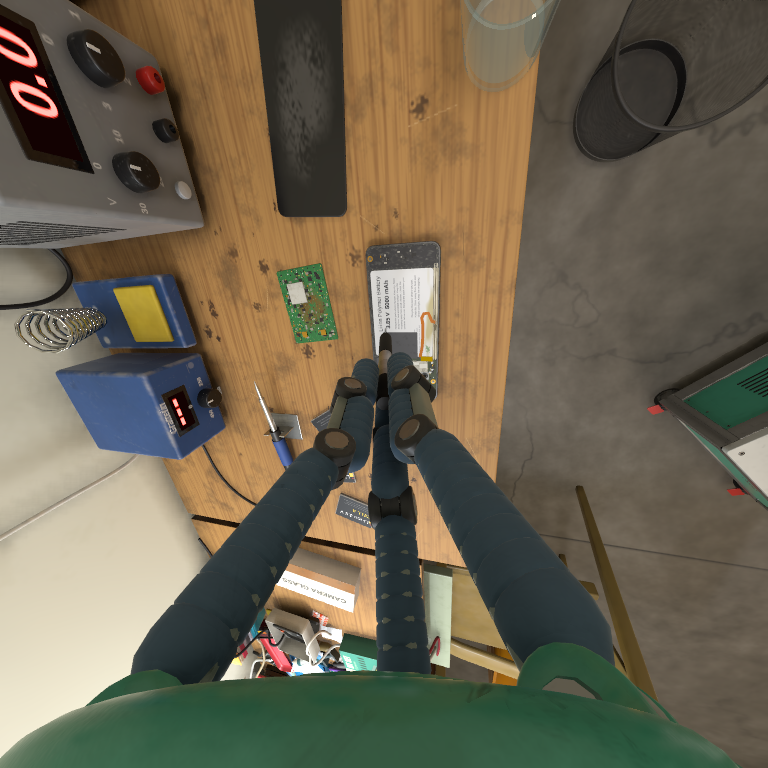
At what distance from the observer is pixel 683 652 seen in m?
1.352

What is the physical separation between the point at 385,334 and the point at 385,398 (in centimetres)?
9.7

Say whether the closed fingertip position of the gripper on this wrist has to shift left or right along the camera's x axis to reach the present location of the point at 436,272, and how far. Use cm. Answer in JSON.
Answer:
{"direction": "right", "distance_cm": 4.8}

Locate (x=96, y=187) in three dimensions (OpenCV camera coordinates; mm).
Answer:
(-208, -142, 203)

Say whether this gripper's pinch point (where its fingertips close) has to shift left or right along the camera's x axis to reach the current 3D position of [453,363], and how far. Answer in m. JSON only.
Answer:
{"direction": "right", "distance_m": 0.072}

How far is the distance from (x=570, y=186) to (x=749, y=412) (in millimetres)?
726

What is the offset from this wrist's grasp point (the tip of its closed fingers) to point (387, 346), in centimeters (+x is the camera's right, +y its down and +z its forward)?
(0.2, -2.7, 3.9)

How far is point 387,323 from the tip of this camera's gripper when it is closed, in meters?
0.136

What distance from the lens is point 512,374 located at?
102.6 centimetres

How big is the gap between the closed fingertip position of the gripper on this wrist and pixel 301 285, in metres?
0.190

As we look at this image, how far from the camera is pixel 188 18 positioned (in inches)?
9.18

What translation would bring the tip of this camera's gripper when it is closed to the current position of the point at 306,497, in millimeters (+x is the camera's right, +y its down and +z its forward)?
(-22, 32, -89)

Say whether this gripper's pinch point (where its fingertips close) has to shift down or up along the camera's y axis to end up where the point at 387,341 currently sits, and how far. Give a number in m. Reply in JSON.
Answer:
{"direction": "up", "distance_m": 0.032}

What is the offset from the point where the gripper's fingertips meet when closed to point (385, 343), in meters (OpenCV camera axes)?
(0.001, -0.030, 0.044)

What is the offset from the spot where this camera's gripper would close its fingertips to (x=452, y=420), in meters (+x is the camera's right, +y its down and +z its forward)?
(0.078, 0.042, 0.154)

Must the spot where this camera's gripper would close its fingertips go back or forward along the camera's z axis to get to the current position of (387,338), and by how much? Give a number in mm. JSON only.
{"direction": "forward", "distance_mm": 55}

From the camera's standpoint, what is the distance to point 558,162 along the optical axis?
2.508 feet

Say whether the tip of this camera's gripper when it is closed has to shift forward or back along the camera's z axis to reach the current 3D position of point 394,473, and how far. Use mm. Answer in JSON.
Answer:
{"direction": "back", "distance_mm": 54}

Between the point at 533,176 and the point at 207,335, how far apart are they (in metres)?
0.936

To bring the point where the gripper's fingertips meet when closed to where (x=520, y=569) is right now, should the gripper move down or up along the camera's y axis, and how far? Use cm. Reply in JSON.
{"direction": "down", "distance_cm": 3.1}
